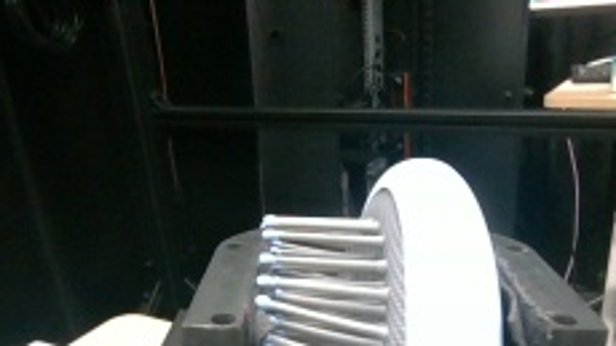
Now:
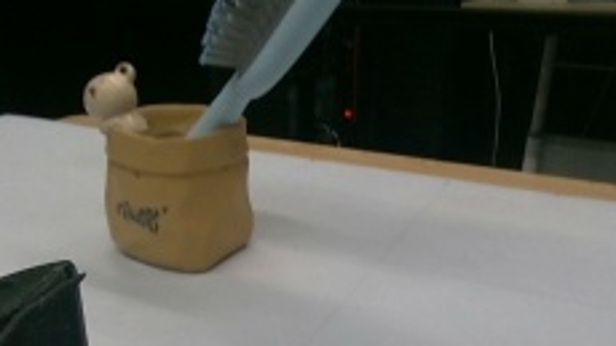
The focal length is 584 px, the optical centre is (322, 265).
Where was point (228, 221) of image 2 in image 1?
out of view
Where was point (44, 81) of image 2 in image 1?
[81, 199]
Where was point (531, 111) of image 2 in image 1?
[614, 192]
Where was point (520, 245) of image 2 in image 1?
out of view
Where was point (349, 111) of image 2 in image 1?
hidden
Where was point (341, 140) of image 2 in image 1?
hidden
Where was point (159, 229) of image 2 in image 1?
out of view
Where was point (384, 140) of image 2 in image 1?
hidden
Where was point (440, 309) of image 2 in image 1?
out of view
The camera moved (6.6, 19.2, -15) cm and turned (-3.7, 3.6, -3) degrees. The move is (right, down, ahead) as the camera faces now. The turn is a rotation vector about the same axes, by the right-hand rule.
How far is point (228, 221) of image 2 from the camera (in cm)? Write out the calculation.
Match in image 1: out of view, so can't triangulate
Depth by eye ≈ 32.6 cm
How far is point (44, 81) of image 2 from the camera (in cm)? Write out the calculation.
Match in image 1: (81, 199)
Lens distortion: small
Corrected for the turn = (81, 199) rotated by (3.7, -3.6, 3) degrees = (39, 144)
Shift in y = 144 - 81 = 63 px
Pixels from centre = 144 - 265 = -121 px
Depth = (focal length * move down - pixels from centre * move ahead) / shift = (584 * 19.2 - (-121) * (-15)) / 63 = (11212.8 - 1815) / 63 = 9397.8 / 63 = 149.2 cm
